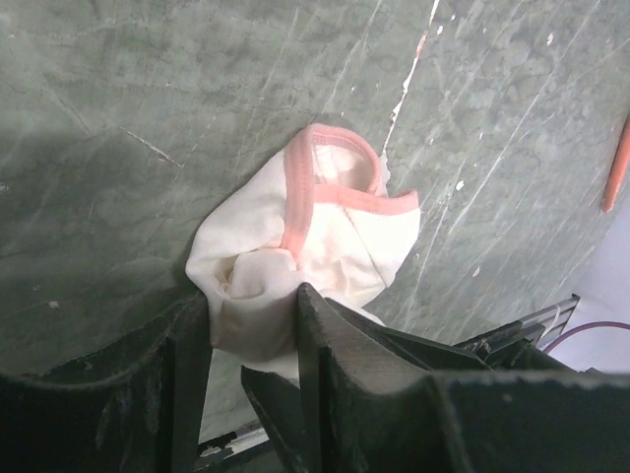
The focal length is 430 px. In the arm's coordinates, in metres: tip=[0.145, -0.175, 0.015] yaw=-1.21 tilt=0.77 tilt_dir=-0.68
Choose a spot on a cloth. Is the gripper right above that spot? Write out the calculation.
Cloth: pixel (312, 227)
Spot straight below the gripper: (252, 288)
Offset right in the picture ≈ 0.029 m
Offset up in the picture ≈ 0.014 m
Picture right, in the arm's axes = (cos(yaw), sin(yaw)) = (cos(-1.21), sin(-1.21)) = (0.353, -0.936)
Picture up, in the arm's axes = (-sin(yaw), cos(yaw)) = (0.936, 0.353)
Move = offset right × picture right + offset up × picture up = 0.029 × (0.353, -0.936) + 0.014 × (0.936, 0.353) = (0.023, -0.022) m
Goal = tip + move = (0.145, -0.175) + (0.023, -0.022) = (0.168, -0.197) m
Length of the move = √(0.023² + (-0.022)²) = 0.032 m
Lined up (within 0.02 m)? 0.032 ≥ 0.02, so no
